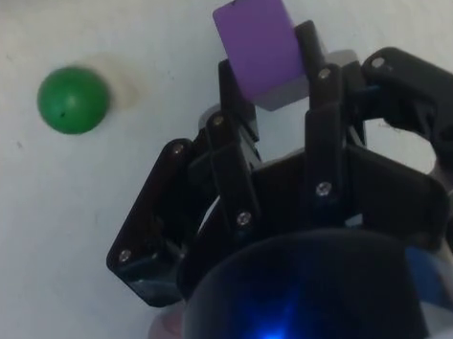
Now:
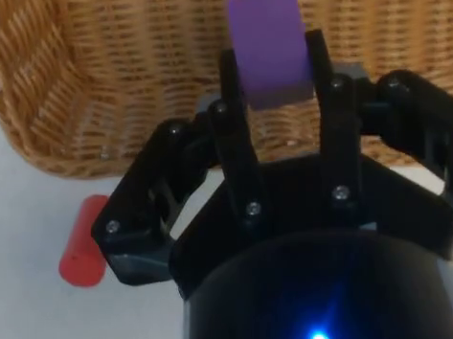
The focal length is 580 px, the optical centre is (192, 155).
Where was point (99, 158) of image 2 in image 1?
out of view
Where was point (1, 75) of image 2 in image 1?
out of view
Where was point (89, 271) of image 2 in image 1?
out of view
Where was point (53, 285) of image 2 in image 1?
out of view
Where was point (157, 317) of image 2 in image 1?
[9, 223]
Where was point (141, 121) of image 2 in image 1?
out of view
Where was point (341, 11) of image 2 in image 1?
out of view
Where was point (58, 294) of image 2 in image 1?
out of view
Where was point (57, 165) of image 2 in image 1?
out of view
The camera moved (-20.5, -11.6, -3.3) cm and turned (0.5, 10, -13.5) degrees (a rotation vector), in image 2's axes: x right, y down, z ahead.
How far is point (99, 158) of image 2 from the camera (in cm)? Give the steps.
Match in image 1: out of view, so can't triangulate
Depth ≈ 32.7 cm
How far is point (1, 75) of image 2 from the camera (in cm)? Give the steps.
Match in image 1: out of view, so can't triangulate
Depth ≈ 29.8 cm
